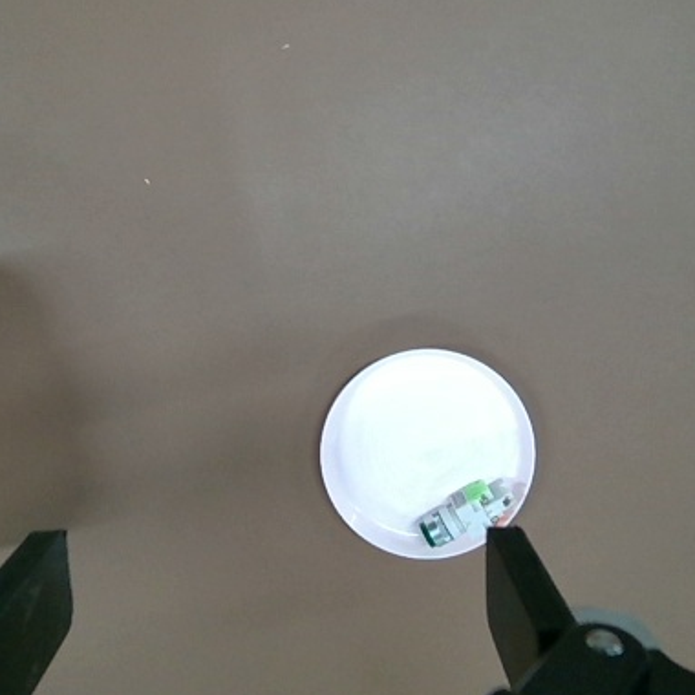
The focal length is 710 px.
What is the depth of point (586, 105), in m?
0.60
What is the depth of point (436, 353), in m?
0.61
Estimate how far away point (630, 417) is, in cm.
62.0
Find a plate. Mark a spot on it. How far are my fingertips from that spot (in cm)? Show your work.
Where the fingertips would meet: at (277, 542), depth ≈ 16.4 cm
Plate: at (427, 423), depth ≈ 62.3 cm
Forward = object depth - fingertip depth = 62.3 - 16.4 = 45.9 cm
Right of the fingertips ≈ 10.1 cm
Down from the fingertips ≈ 6.2 cm
Straight-line distance = sqrt(forward^2 + right^2 + down^2) = sqrt(45.9^2 + 10.1^2 + 6.2^2) = 47.4 cm
